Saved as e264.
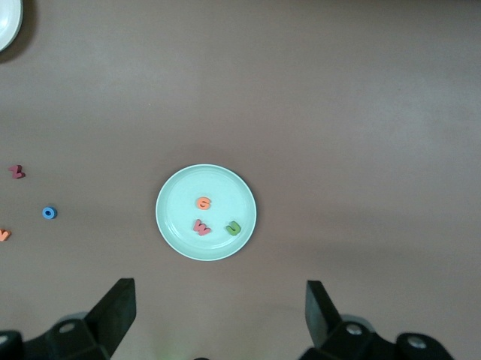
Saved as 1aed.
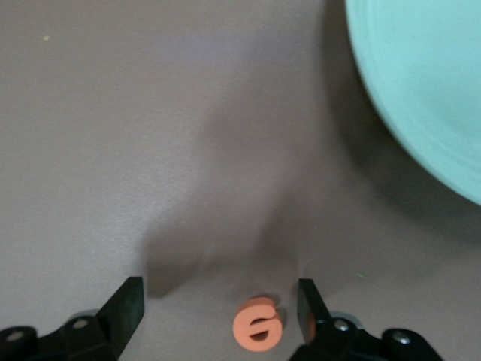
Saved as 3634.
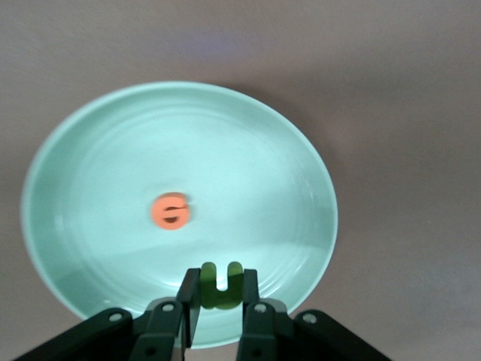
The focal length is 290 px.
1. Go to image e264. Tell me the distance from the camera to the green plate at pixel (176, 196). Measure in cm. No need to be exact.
59
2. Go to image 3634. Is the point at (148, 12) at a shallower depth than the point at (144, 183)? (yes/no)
yes
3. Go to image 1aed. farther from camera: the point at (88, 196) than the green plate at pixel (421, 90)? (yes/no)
yes
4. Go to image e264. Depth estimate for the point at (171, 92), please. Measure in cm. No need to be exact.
56
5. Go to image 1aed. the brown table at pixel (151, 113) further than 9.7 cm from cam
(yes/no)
yes
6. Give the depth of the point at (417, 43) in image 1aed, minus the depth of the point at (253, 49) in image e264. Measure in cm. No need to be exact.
-41
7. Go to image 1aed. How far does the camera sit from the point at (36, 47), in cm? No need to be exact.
15
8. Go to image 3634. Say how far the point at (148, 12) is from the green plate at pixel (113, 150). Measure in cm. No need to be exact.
8
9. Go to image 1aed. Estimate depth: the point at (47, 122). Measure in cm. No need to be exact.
15
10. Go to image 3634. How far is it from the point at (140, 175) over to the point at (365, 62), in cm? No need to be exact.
16
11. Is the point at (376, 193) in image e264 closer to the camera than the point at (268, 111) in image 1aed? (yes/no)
no
